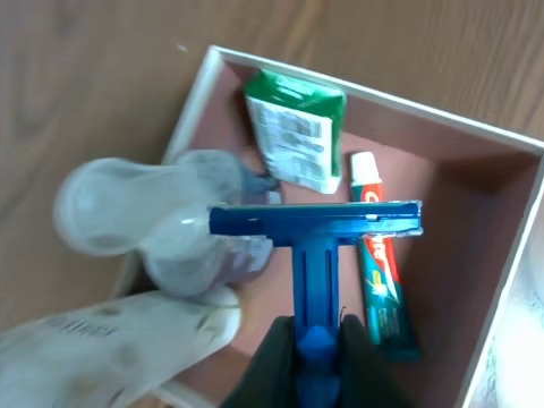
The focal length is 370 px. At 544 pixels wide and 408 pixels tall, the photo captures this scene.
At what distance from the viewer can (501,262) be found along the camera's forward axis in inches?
6.72

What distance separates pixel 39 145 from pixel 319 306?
0.373 metres

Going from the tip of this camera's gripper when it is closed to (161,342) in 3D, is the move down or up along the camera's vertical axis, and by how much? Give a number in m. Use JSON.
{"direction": "down", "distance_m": 0.028}

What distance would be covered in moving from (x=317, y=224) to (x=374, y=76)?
0.789ft

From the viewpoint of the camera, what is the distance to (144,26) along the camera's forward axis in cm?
34.9

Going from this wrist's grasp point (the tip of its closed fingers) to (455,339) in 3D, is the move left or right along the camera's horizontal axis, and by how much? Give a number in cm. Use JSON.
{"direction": "right", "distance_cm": 9.7}

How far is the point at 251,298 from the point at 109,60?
0.255 m

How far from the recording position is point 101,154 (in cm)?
34.5

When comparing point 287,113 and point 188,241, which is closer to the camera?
point 188,241

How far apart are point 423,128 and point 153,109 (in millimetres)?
235

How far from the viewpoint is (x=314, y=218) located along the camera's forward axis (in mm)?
77

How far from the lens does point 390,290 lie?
0.244 m

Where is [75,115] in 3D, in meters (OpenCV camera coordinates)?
(-0.181, -0.082, 0.359)

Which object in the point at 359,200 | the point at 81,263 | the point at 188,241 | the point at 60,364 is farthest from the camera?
the point at 81,263

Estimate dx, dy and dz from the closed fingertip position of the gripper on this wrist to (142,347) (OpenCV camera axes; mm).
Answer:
(-61, 25, 61)

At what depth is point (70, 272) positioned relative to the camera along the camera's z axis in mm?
338

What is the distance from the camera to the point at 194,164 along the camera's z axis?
0.624ft

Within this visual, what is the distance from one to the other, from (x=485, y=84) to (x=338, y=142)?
13.1 cm

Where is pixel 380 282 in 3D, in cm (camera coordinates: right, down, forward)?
(7.4, 5.4, 24.6)

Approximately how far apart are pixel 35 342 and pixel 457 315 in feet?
0.716

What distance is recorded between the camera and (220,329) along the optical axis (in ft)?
0.730

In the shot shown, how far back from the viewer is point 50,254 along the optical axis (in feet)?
1.138

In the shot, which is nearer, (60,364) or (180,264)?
(60,364)

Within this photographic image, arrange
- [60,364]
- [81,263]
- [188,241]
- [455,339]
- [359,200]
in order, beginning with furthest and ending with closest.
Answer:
[81,263] → [359,200] → [455,339] → [188,241] → [60,364]

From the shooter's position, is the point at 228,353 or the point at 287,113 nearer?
the point at 287,113

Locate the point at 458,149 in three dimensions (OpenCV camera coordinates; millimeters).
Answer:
(112, -33, 211)

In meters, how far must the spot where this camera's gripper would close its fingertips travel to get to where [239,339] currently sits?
0.206
